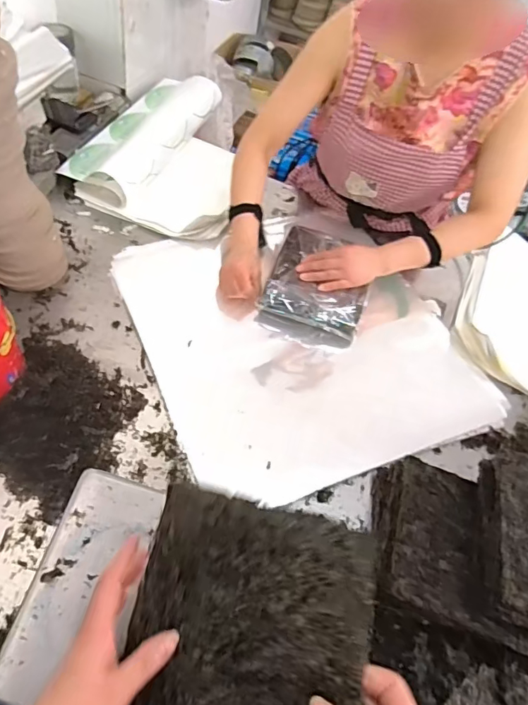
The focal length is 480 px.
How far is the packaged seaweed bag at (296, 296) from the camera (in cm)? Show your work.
Opposite edges: (340, 239), (297, 342)
True span ≈ 21.7 cm
Span in the image = √((340 − 297)² + (342 − 239)²) = 112 px
Depth = focal length × true span ÷ span in the image = 480 × 21.7 ÷ 112 = 93.0 cm
